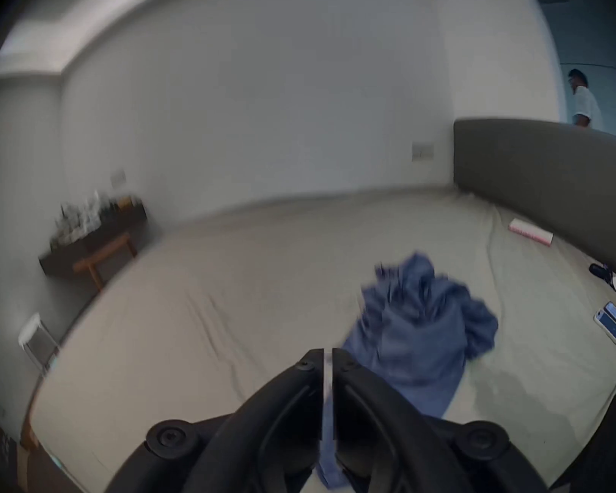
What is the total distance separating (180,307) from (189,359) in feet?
0.660

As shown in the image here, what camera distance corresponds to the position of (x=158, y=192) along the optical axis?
126.9 centimetres

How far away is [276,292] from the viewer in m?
0.533

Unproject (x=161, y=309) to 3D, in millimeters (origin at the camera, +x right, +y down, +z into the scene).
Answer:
(-428, 176, 520)

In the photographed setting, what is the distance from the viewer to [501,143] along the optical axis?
0.745 m

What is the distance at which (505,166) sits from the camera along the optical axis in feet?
2.511

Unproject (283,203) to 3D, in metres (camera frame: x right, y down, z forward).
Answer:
(-0.146, -0.255, 1.277)

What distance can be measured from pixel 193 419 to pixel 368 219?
34.39 inches

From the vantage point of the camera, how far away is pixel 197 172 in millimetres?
1240

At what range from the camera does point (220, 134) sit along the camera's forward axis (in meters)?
1.152

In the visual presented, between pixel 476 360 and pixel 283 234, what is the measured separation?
76.1 cm

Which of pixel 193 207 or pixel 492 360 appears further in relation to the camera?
pixel 193 207

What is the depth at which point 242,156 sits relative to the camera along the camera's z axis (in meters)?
1.222

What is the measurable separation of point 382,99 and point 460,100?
22.54 inches

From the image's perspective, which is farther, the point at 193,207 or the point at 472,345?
the point at 193,207

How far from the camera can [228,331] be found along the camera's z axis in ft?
1.395

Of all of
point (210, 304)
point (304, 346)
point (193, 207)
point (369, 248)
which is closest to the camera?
point (304, 346)

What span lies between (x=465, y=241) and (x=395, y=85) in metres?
1.106

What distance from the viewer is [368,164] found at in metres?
1.277

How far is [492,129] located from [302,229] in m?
1.182

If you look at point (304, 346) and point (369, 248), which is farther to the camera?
point (369, 248)

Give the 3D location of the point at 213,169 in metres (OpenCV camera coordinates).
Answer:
(-0.603, -0.486, 1.243)

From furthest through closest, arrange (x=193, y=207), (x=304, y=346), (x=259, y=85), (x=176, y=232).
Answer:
(x=193, y=207) → (x=176, y=232) → (x=259, y=85) → (x=304, y=346)
